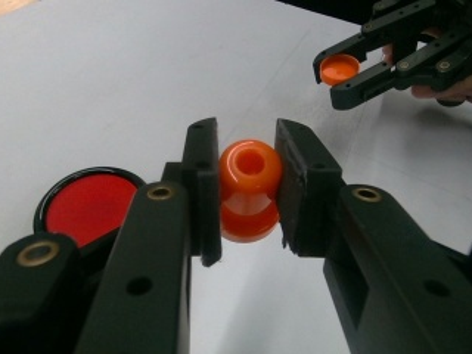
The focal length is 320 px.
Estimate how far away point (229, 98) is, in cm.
29.2
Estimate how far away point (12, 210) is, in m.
0.198
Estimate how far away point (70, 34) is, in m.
0.332
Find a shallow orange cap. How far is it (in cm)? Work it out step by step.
Location: (339, 64)
Edge pixels: (320, 70), (357, 70)
Size in the image = 357 - 320 = 37 px
Actual size ≈ 2.6 cm
Distance = focal length * actual size / size in the image = 320 * 2.6 / 37 = 22.5 cm
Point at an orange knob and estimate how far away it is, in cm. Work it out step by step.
Location: (251, 168)
Edge pixels: (250, 140), (250, 241)
Size in the image = 241 - 140 = 101 px
Actual size ≈ 3.2 cm
Distance = focal length * actual size / size in the image = 320 * 3.2 / 101 = 10.1 cm
